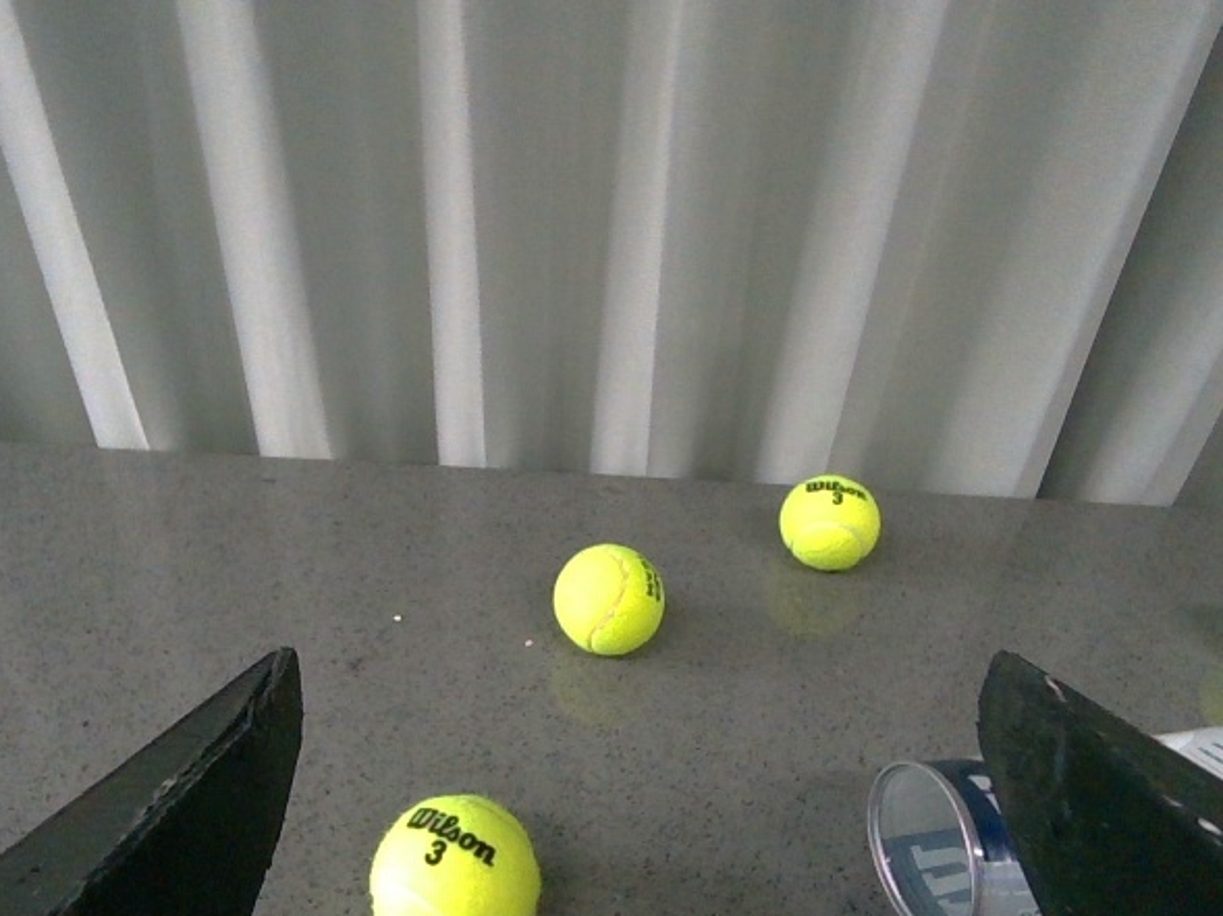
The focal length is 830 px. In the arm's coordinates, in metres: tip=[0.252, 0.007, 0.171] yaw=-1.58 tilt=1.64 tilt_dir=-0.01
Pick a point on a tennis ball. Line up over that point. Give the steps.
Tennis ball: pixel (455, 877)
Going straight down, the gripper lands: below the image
Offset right in the image ≈ -0.042 m
Offset up in the image ≈ 0.137 m
Image right, in the arm's axes = (cos(yaw), sin(yaw)) = (cos(-1.58), sin(-1.58)) = (-0.009, -1.000)
Image up, in the arm's axes = (-sin(yaw), cos(yaw)) = (1.000, -0.009)
Move = offset right · image right + offset up · image up = -0.042 · (-0.009, -1.000) + 0.137 · (1.000, -0.009) = (0.137, 0.041) m
Goal = tip + move = (0.252, 0.007) + (0.137, 0.041) = (0.389, 0.048) m
Distance to move = √(0.137² + 0.041²) = 0.143 m
Lined up to begin with (within 0.02 m)? 0.143 ≥ 0.02, so no
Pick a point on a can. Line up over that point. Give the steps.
Can: pixel (920, 867)
Going straight down, the gripper lands: below the image
Offset right in the image ≈ 0.167 m
Offset up in the image ≈ 0.189 m
Image right, in the arm's axes = (cos(yaw), sin(yaw)) = (cos(-1.58), sin(-1.58)) = (-0.009, -1.000)
Image up, in the arm's axes = (-sin(yaw), cos(yaw)) = (1.000, -0.009)
Move = offset right · image right + offset up · image up = 0.167 · (-0.009, -1.000) + 0.189 · (1.000, -0.009) = (0.187, -0.169) m
Goal = tip + move = (0.252, 0.007) + (0.187, -0.169) = (0.439, -0.162) m
Distance to move = √(0.187² + (-0.169)²) = 0.252 m
Lined up to begin with (within 0.02 m)? 0.252 ≥ 0.02, so no
